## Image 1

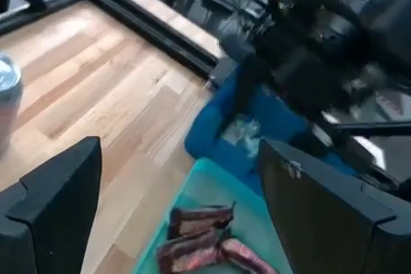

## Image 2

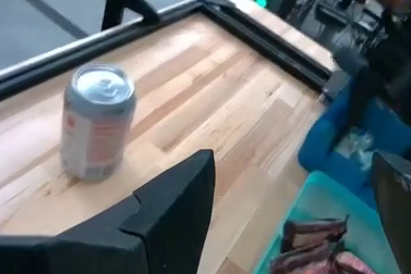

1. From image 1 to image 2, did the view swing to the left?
yes
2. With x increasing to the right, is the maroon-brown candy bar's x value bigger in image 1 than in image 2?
no
